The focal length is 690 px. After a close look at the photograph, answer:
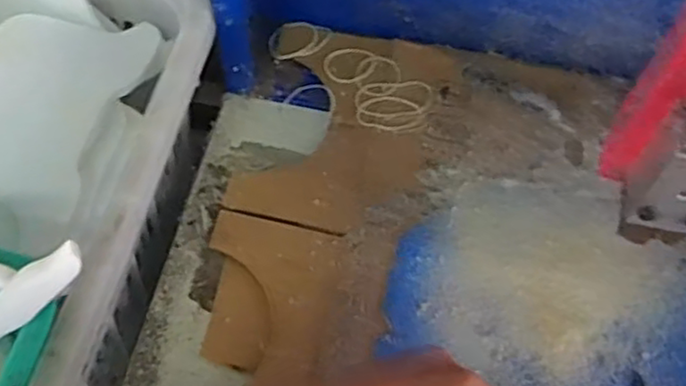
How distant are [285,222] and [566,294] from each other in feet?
0.86

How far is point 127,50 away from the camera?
66.5 cm

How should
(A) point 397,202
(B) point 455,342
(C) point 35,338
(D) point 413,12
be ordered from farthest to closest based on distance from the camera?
(D) point 413,12 → (A) point 397,202 → (B) point 455,342 → (C) point 35,338

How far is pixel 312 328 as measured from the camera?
0.61 m

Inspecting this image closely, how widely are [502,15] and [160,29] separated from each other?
34.9cm

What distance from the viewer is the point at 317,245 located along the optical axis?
649 mm

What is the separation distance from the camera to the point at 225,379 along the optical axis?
0.58 m

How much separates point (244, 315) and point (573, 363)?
287 mm

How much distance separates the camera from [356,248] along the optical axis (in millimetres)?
646

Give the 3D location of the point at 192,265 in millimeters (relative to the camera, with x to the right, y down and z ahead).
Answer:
(-144, 69, 640)

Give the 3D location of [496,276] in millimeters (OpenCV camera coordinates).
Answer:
(135, 76, 630)

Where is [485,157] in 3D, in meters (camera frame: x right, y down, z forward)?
(0.139, -0.033, 0.707)

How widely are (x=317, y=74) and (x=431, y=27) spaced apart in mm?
130

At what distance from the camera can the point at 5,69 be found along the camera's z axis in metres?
0.60

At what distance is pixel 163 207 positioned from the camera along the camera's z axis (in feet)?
2.33

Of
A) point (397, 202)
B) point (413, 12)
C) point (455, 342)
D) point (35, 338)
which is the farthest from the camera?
point (413, 12)

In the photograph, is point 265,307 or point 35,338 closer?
point 35,338

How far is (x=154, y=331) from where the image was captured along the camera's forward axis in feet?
2.00

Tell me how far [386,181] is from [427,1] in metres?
0.19

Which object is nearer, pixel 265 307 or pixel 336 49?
pixel 265 307

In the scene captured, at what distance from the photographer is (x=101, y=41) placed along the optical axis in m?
0.65

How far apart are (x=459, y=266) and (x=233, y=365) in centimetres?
22.3

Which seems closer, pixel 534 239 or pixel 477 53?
pixel 534 239
